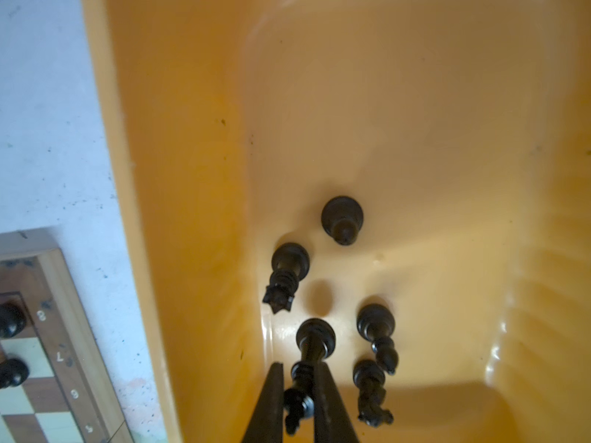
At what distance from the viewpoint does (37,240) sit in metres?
0.145

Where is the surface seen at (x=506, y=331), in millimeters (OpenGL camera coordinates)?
(109, -53, -124)

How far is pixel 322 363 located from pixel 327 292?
0.048 m

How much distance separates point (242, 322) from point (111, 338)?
0.309 feet

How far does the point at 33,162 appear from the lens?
135 millimetres

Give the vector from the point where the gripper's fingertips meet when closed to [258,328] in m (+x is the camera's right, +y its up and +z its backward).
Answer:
(-0.021, -0.003, -0.048)

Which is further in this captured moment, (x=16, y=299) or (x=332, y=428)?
(x=16, y=299)

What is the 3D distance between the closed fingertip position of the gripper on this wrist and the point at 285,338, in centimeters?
5.0

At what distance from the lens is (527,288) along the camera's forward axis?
0.115 metres

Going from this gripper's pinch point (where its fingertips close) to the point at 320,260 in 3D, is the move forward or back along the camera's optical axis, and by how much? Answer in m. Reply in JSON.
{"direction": "forward", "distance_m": 0.037}

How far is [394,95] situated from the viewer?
0.109 m

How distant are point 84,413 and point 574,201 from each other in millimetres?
276

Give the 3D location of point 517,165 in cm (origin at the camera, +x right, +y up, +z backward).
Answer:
(9.9, 2.3, -11.1)

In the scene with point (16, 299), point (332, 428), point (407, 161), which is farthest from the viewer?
point (16, 299)

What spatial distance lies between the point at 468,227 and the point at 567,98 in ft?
0.190

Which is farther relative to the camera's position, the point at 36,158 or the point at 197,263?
the point at 36,158

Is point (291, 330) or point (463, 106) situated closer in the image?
point (463, 106)

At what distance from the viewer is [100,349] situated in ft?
0.519

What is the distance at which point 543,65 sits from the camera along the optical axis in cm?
10.2

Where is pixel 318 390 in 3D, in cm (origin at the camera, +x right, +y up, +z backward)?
(0.7, -4.8, -7.2)

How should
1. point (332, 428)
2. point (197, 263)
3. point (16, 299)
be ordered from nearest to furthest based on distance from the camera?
point (332, 428) → point (197, 263) → point (16, 299)

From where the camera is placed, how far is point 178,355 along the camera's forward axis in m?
0.080

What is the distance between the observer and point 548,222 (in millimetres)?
107

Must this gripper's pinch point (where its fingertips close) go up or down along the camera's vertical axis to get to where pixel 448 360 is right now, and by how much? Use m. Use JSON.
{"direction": "down", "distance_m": 0.018}

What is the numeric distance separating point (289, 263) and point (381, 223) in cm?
4.9

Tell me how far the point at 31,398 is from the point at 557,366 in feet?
0.937

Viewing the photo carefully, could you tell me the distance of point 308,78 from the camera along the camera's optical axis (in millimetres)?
111
